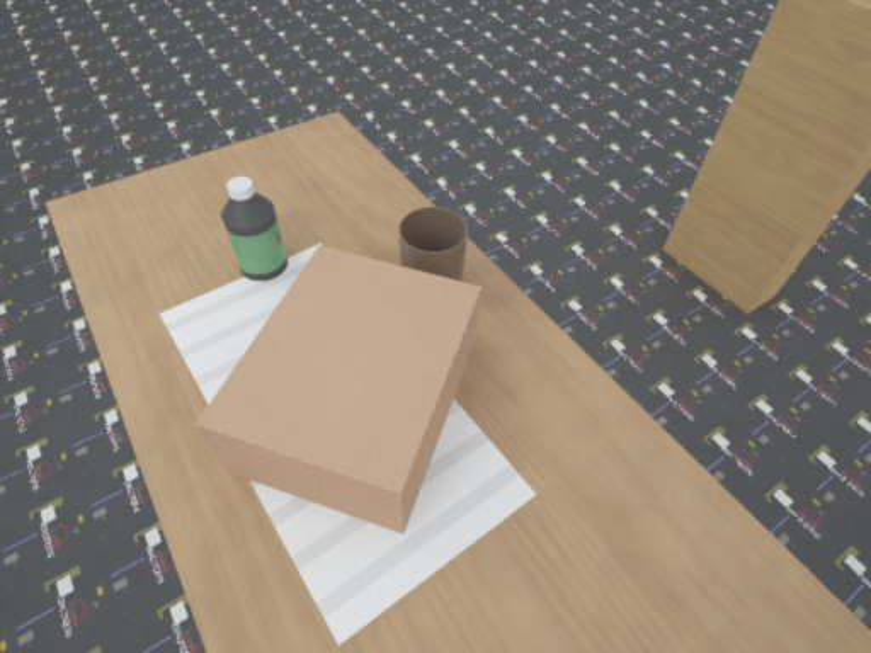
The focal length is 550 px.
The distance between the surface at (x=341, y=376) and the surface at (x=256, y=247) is 27cm.
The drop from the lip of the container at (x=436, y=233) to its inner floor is 9cm.
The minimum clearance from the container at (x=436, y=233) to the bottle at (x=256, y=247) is 16cm.
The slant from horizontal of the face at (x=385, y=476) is 1 degree.
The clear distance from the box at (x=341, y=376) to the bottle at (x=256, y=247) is 9cm.
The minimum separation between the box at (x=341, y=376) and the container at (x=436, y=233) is 5cm.
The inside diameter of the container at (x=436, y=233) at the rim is 9cm.
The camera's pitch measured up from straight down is 39 degrees.
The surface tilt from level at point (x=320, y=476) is 90 degrees.
